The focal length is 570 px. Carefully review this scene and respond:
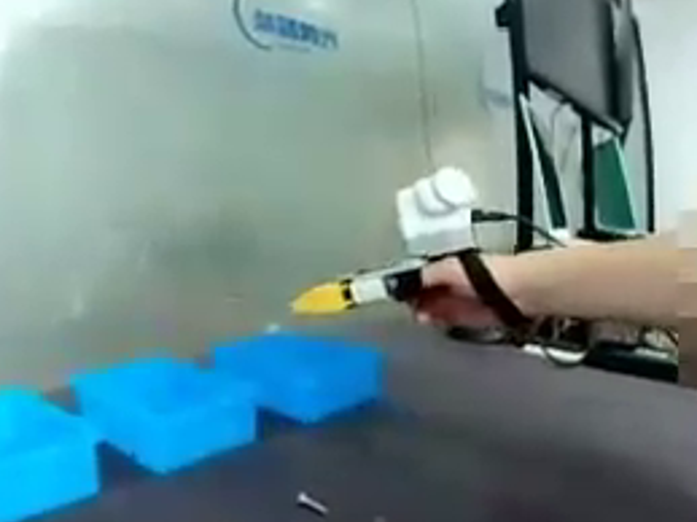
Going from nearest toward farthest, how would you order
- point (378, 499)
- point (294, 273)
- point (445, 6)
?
point (378, 499) < point (294, 273) < point (445, 6)

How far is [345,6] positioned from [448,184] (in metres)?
0.696

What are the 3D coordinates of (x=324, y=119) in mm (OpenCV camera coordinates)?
(-36, -254, 1004)

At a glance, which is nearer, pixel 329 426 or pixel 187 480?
pixel 187 480

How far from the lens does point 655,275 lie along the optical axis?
1.323ft

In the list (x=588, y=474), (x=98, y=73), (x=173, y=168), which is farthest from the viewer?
(x=173, y=168)

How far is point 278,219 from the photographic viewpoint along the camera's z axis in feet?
3.052

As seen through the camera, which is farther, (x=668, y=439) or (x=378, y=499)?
(x=668, y=439)

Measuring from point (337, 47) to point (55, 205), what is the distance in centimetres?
61.9

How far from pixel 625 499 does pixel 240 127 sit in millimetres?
725

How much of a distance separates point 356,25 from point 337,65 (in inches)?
4.64

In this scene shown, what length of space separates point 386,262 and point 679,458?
773 millimetres

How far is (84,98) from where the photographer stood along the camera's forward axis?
657 mm

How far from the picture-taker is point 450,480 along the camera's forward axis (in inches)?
16.60

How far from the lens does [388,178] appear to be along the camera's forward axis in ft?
3.801

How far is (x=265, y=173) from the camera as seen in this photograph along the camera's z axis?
2.965 feet

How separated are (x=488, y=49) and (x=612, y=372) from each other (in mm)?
1078

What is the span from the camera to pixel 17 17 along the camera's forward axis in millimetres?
574

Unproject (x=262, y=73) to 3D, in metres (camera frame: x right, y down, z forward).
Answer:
(-0.128, -0.307, 0.888)

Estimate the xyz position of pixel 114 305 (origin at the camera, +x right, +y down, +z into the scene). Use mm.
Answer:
(-307, 54, 706)

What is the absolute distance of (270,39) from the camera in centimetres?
90.1

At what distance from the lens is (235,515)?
0.356 meters

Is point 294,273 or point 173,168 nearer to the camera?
point 173,168
